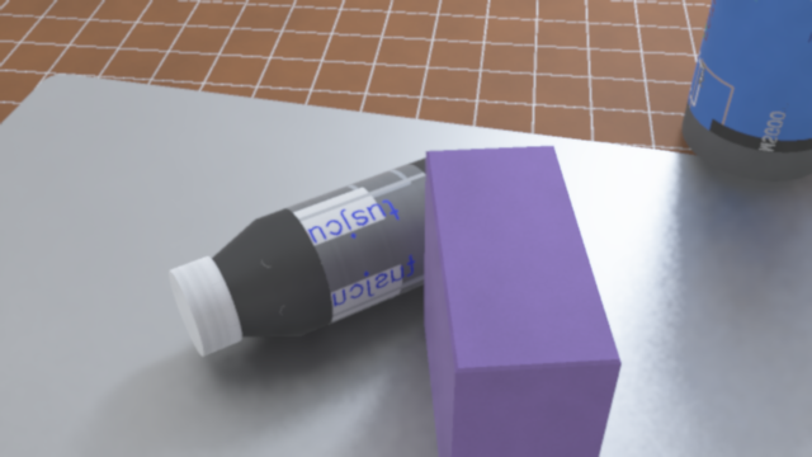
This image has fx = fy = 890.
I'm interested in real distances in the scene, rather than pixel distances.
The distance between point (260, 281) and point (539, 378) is 11.0 cm.
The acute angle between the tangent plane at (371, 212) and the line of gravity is 71°.
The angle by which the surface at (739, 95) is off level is 90°.
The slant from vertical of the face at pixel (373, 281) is 9°.
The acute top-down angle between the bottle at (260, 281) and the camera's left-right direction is 30°.
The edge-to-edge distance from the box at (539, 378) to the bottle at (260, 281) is 0.5 cm.
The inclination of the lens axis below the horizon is 42°.
